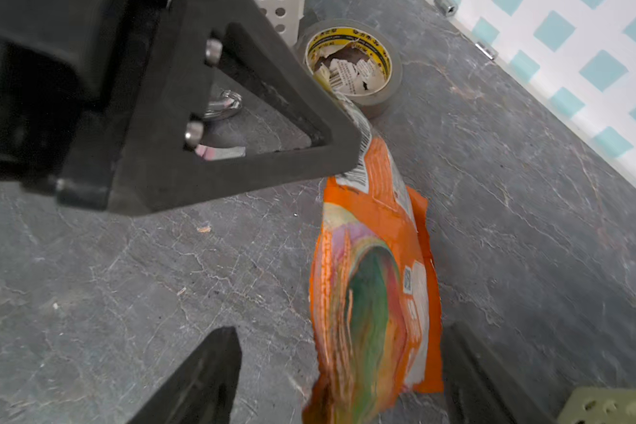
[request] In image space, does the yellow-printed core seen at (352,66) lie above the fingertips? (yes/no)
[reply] Yes.
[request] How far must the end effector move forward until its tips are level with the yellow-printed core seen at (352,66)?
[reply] Close to 0.243 meters.
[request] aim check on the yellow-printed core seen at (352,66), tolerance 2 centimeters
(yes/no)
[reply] no
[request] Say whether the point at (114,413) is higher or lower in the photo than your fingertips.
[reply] The point at (114,413) is lower in the photo.
